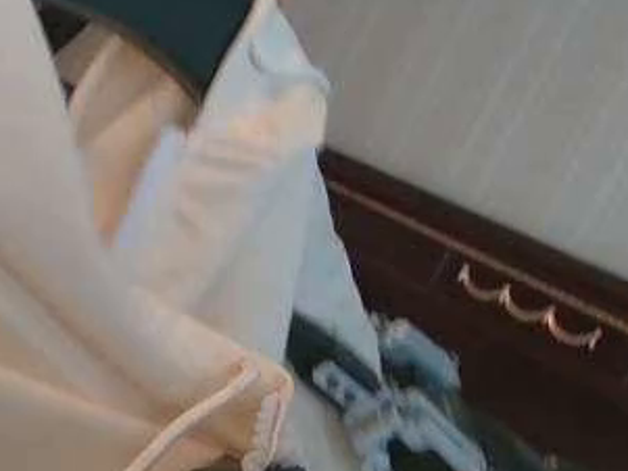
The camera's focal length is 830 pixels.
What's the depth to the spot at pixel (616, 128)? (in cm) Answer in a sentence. The estimated depth of the spot at pixel (616, 128) from the camera is 179.1 cm.
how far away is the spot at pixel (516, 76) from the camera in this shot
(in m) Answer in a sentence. Along the camera's viewing axis, the spot at pixel (516, 76) is 1.932 m out.
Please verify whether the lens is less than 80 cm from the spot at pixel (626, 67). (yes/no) No.
